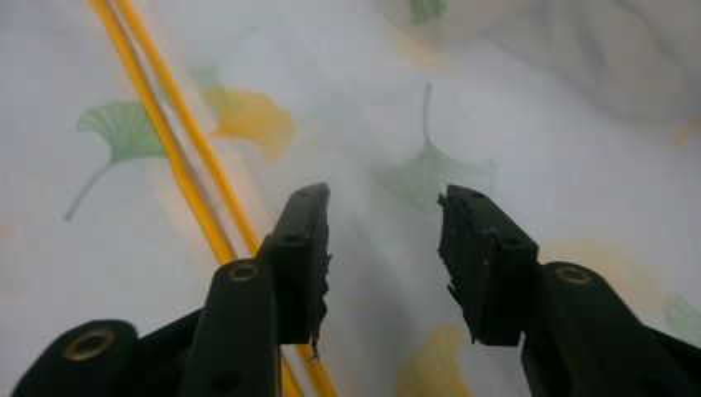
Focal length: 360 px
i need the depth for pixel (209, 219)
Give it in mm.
It's about 151 mm away.
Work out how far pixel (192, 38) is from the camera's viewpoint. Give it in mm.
190 mm or so.
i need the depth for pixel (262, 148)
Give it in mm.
I'd estimate 166 mm.
